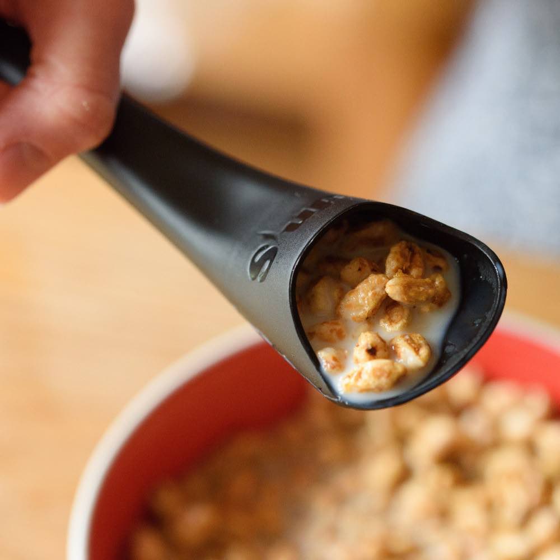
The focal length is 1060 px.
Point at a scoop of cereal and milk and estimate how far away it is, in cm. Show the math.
Location: (377, 307)
Edge pixels: (375, 221), (377, 397)
Size in the image = √((377 - 375)² + (397 - 221)²) = 176 px
Actual size ≈ 3.6 cm
Depth = focal length × actual size / size in the image = 1060 × 3.6 / 176 = 21.7 cm
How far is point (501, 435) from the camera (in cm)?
30.6
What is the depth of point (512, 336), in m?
0.301
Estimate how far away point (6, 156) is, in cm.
23.0
